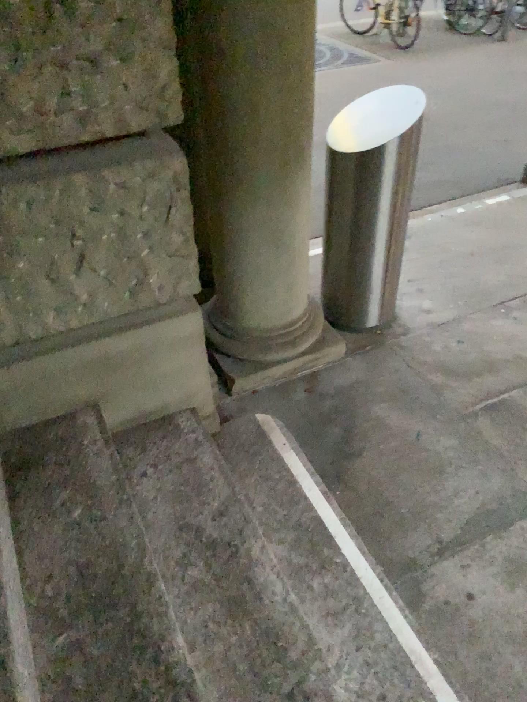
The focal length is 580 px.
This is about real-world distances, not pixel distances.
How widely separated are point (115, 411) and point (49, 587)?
24.5 inches

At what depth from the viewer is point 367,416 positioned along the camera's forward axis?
7.98 ft

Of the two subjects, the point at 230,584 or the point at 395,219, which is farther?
the point at 395,219

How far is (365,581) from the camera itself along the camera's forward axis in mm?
1713

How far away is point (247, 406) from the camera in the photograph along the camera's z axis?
2.45m

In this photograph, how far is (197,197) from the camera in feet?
7.73

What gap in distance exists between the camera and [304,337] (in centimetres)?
260

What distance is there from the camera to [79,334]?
1.70 meters

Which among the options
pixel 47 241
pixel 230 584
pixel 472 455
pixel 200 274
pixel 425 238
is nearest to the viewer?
pixel 47 241

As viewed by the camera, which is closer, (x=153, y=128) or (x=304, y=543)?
(x=153, y=128)

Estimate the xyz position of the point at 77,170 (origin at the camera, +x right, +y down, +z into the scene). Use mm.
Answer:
(-454, -425, 1423)

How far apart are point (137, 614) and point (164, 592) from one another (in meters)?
0.16

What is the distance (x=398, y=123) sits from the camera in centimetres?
228

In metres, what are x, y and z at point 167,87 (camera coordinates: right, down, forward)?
(-0.23, -0.61, 1.40)

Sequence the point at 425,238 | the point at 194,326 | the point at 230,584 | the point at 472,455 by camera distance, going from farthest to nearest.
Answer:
1. the point at 425,238
2. the point at 472,455
3. the point at 194,326
4. the point at 230,584

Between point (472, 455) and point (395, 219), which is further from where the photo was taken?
point (395, 219)

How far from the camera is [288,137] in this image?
2.06 metres

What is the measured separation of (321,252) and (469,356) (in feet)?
2.76

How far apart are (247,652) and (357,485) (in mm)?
871

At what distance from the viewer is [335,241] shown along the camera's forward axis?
2543 millimetres

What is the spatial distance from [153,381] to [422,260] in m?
2.03

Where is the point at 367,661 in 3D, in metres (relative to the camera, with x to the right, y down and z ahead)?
(0.28, 0.85, 1.55)

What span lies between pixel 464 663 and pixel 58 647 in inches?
44.0
